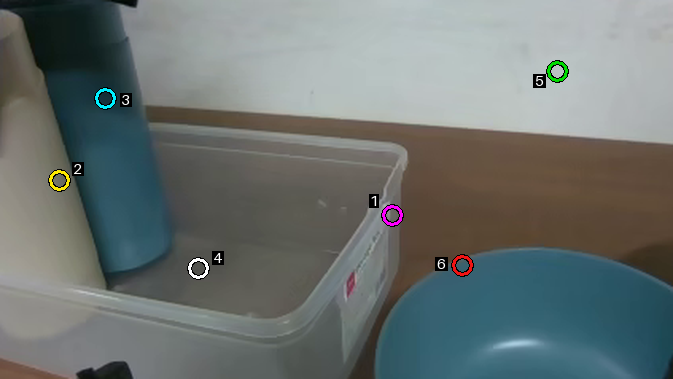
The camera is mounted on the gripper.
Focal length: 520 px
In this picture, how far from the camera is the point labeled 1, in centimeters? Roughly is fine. The distance from the camera to the point labeled 1 is 33 centimeters.
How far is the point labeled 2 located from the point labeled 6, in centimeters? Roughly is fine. Measured in 3D, the distance from the point labeled 2 to the point labeled 6 is 25 centimeters.
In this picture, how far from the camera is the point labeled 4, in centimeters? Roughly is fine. The estimated depth of the point labeled 4 from the camera is 43 centimeters.
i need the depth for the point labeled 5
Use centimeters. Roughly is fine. The distance between the lens and the point labeled 5 is 55 centimeters.
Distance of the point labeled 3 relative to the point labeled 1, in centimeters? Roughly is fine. The distance separating the point labeled 1 and the point labeled 3 is roughly 20 centimeters.
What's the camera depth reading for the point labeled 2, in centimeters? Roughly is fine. Looking through the camera, the point labeled 2 is about 33 centimeters away.
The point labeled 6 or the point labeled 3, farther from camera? Comparing how far the point labeled 6 and the point labeled 3 are from the camera, the farther is the point labeled 3.
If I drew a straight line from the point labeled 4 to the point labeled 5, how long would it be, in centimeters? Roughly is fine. Going straight from the point labeled 4 to the point labeled 5 covers 42 centimeters.
